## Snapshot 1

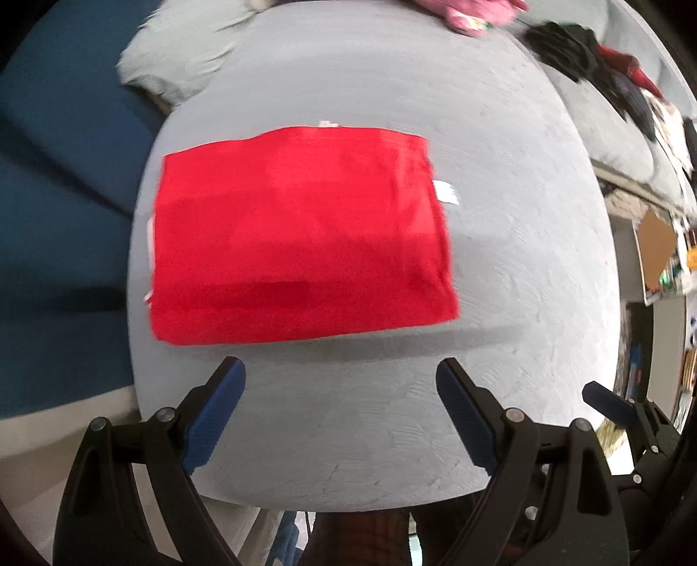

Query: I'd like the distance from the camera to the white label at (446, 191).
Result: From the look of it, the white label at (446, 191) is 270 millimetres from the camera.
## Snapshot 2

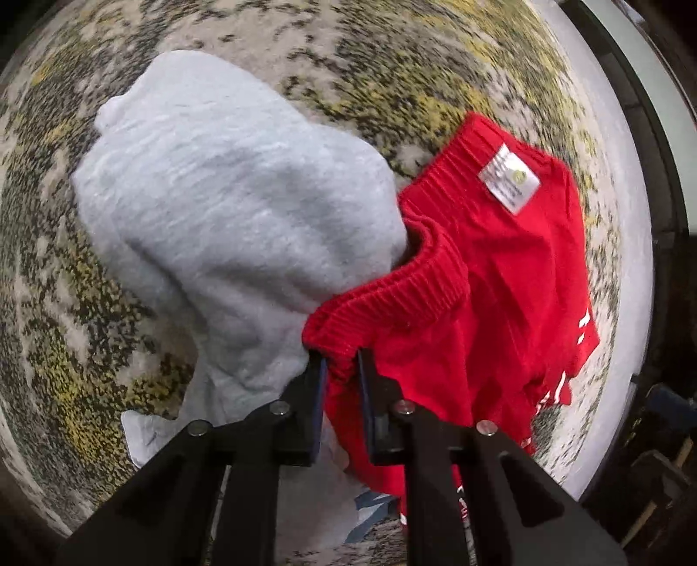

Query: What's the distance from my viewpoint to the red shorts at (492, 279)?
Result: From the look of it, the red shorts at (492, 279) are 124 millimetres from the camera.
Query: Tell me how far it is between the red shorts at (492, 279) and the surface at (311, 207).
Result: In the real scene, the red shorts at (492, 279) and the surface at (311, 207) are separated by 101 millimetres, point to point.
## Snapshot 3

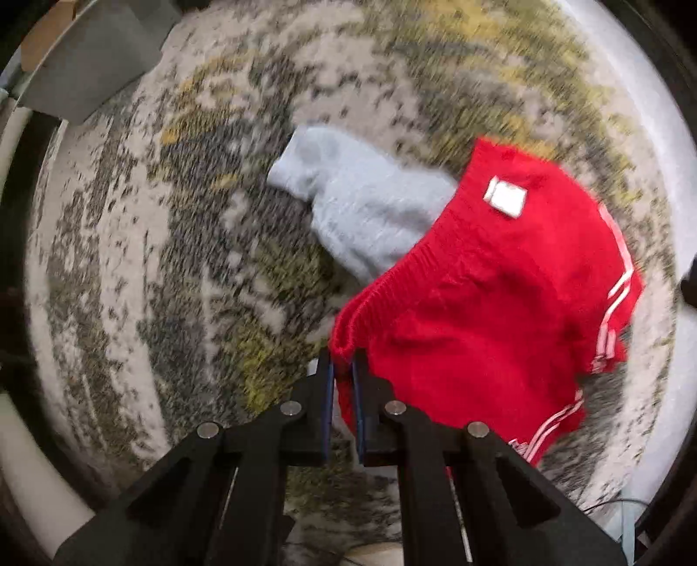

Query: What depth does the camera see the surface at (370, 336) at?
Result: From where the picture was taken, the surface at (370, 336) is about 128 millimetres away.
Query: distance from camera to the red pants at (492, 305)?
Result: The z-distance from the camera to the red pants at (492, 305) is 143 millimetres.
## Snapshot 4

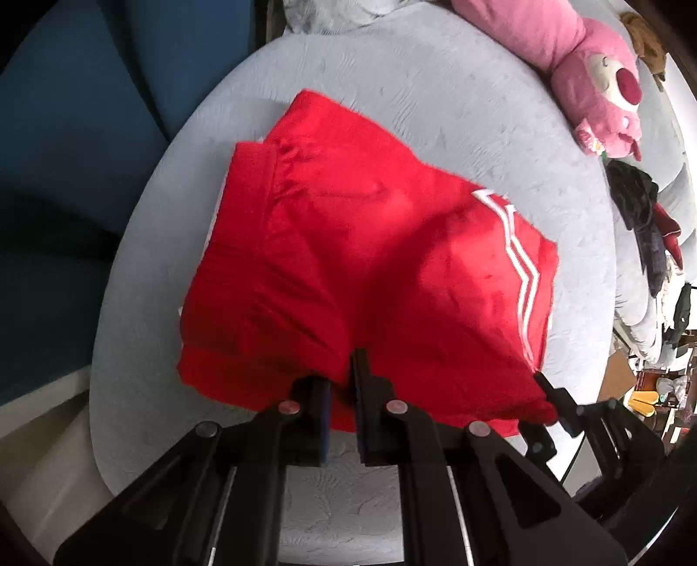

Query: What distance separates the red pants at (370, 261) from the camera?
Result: Relative to the camera, the red pants at (370, 261) sit at a depth of 167 millimetres.
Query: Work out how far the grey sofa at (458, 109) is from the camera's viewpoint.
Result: In this image, the depth of the grey sofa at (458, 109) is roughly 265 millimetres.
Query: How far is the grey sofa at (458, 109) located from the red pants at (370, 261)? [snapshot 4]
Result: The 3D distance between the grey sofa at (458, 109) and the red pants at (370, 261) comes to 266 millimetres.
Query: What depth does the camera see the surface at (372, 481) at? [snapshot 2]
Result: Along the camera's viewing axis, the surface at (372, 481) is 117 millimetres out.
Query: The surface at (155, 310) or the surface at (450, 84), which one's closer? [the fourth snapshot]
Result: In the depth comparison of the surface at (450, 84) and the surface at (155, 310), the closer one is the surface at (155, 310).
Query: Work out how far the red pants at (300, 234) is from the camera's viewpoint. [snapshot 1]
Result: The distance from the camera to the red pants at (300, 234) is 248 millimetres.
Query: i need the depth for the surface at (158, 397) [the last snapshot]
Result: From the look of it, the surface at (158, 397) is 186 millimetres from the camera.
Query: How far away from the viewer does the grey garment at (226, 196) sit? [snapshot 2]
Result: The grey garment at (226, 196) sits 62 millimetres from the camera.
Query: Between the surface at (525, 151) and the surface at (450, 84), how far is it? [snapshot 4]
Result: A straight line from the surface at (450, 84) to the surface at (525, 151) would be 142 millimetres long.
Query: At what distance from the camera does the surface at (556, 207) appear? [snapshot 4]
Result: The distance from the camera to the surface at (556, 207) comes out to 283 millimetres.
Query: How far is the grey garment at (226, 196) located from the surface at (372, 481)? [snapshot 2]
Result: distance from the grey garment at (226, 196) to the surface at (372, 481) is roughly 148 millimetres
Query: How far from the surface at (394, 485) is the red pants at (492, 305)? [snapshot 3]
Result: In the real scene, the red pants at (492, 305) and the surface at (394, 485) are separated by 212 millimetres, point to point.
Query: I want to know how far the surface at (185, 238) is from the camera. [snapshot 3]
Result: From the lens, the surface at (185, 238) is about 247 millimetres away.
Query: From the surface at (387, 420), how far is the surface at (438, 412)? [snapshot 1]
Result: The segment joining the surface at (387, 420) and the surface at (438, 412) has a length of 54 millimetres.
